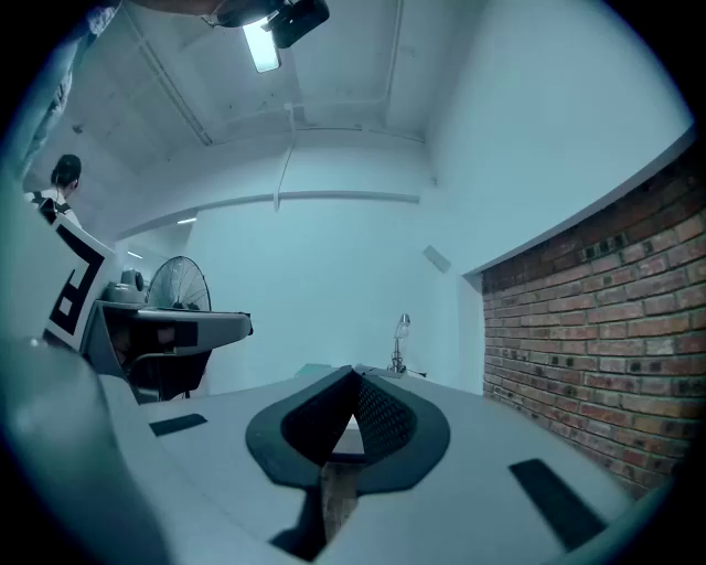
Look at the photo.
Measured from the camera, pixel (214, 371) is 991mm away.
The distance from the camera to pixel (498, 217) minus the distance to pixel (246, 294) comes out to -473mm.
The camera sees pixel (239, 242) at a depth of 1230mm.
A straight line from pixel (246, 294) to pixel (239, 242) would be 465mm long.
